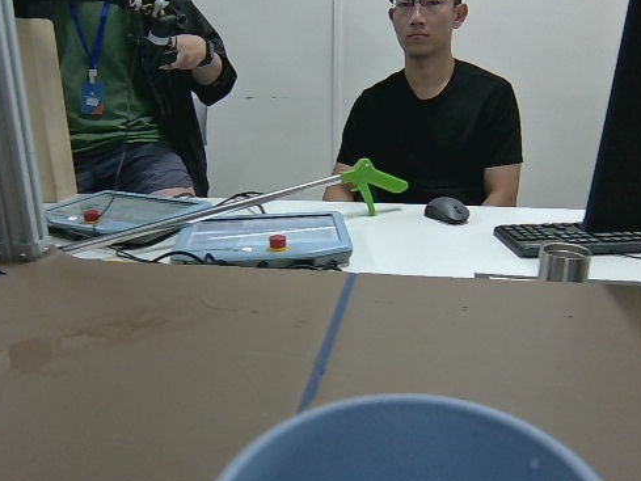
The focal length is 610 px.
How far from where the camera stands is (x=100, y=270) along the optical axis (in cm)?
71.0

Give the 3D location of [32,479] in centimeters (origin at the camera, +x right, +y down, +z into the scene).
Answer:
(-17.5, 14.5, 37.2)

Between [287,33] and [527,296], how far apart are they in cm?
210.1

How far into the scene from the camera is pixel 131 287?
66.2 cm

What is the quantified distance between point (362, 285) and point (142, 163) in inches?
44.53

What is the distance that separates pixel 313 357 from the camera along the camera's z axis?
0.513 m

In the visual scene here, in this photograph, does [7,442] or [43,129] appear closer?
[7,442]

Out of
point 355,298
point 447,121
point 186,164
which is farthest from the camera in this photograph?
point 186,164

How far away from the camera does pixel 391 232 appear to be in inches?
45.37

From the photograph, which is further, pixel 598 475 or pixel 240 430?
pixel 240 430

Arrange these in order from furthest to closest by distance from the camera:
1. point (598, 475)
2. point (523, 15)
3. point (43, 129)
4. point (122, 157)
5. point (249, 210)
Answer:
point (523, 15)
point (122, 157)
point (43, 129)
point (249, 210)
point (598, 475)

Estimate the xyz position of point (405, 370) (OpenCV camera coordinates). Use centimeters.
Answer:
(6.9, 10.6, 48.8)

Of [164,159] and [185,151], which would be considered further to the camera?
[185,151]

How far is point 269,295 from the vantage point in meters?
0.638

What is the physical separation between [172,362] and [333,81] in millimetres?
2153

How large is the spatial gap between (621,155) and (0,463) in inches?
25.53

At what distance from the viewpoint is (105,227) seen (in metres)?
1.101

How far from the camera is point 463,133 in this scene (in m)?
1.524

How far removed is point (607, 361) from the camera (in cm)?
49.6

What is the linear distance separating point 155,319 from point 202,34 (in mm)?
1325

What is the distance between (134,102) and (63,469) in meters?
1.456

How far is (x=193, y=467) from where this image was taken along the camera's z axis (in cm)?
38.1

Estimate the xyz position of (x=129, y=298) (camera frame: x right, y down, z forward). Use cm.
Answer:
(-19.8, 6.0, 63.5)
